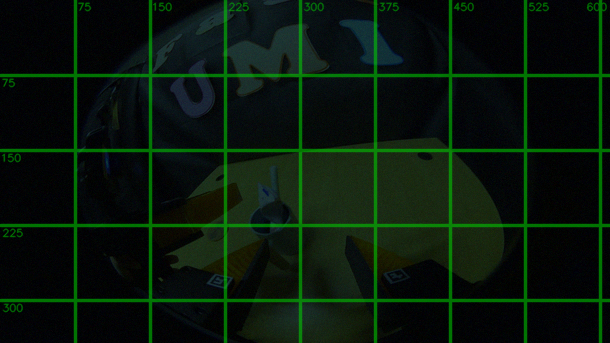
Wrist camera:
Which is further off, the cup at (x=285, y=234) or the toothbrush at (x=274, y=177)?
the toothbrush
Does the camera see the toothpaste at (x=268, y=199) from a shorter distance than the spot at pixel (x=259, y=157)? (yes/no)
yes
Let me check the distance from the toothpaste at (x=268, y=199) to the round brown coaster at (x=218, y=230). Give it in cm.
28.8 cm
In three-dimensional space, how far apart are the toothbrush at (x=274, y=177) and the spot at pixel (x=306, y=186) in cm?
20.5 cm
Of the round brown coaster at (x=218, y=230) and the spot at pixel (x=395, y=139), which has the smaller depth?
the round brown coaster at (x=218, y=230)
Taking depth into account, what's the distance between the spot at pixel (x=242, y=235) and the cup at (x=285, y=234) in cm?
18.8 cm
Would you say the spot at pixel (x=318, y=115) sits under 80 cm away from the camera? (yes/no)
yes
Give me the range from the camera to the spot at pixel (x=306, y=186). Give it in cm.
44.4 cm
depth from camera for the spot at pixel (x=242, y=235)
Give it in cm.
33.3 cm
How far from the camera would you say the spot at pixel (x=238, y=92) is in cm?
49.1 cm
